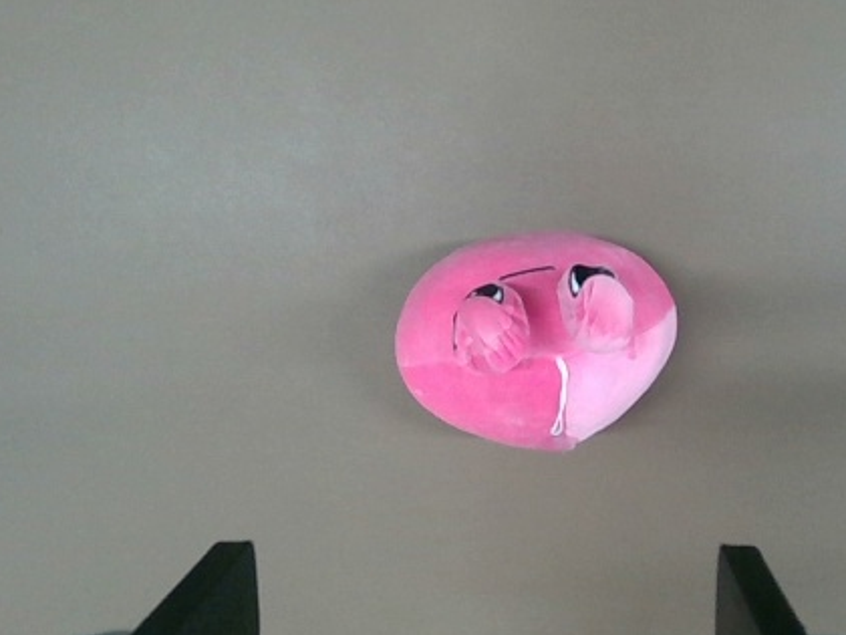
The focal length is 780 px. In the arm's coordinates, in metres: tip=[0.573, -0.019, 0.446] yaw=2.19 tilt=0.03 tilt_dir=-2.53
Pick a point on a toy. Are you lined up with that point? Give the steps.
Toy: pixel (532, 337)
Where the gripper would land: (519, 372)
Error right in the image ≈ 0.008 m
Error up in the image ≈ 0.021 m
Image right, in the arm's axes = (cos(yaw), sin(yaw)) = (cos(2.19), sin(2.19)) = (-0.580, 0.814)
Image up, in the arm's axes = (-sin(yaw), cos(yaw)) = (-0.814, -0.580)
Move = error right · image right + error up · image up = 0.008 · (-0.580, 0.814) + 0.021 · (-0.814, -0.580) = (-0.022, -0.006) m
Goal = tip + move = (0.573, -0.019) + (-0.022, -0.006) = (0.551, -0.025) m
Length of the move = √((-0.022)² + (-0.006)²) = 0.023 m
Lined up (within 0.02 m)? 0.023 ≥ 0.02, so no
